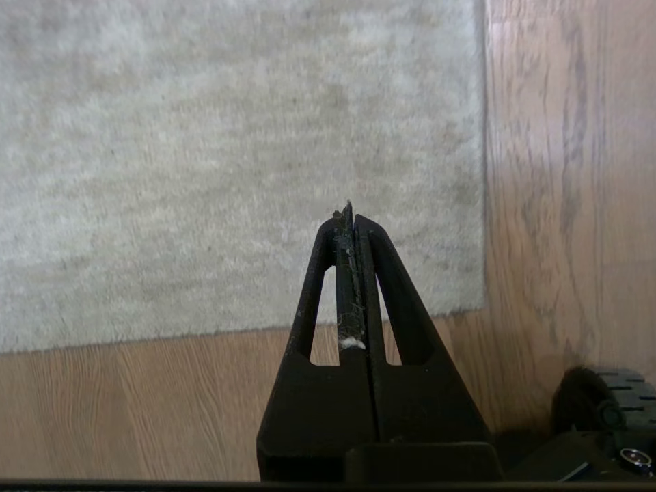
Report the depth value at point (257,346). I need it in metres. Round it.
0.58 metres.
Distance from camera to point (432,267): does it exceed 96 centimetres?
Nope.
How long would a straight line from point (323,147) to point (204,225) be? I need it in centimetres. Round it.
17 centimetres.
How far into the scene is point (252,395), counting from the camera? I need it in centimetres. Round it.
59 centimetres.
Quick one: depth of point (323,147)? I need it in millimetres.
528 millimetres.
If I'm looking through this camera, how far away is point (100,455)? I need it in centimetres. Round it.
61 centimetres.
